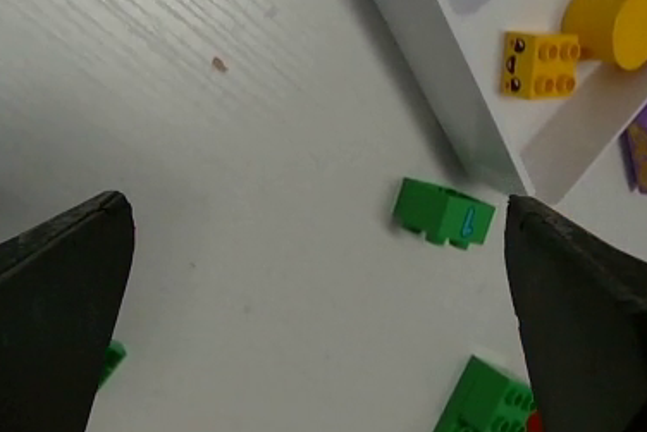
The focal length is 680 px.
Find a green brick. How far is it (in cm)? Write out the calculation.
Pixel: (444, 214)
Edges: (397, 201), (488, 231)
Apparent size = √((488 − 397)² + (231 − 201)²) = 96 px
Physical size ≈ 4.4 cm
Distance = focal length × physical size / apparent size = 680 × 4.4 / 96 = 31.2 cm
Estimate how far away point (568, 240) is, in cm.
11.1
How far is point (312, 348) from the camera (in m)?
0.309
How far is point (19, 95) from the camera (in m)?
0.217
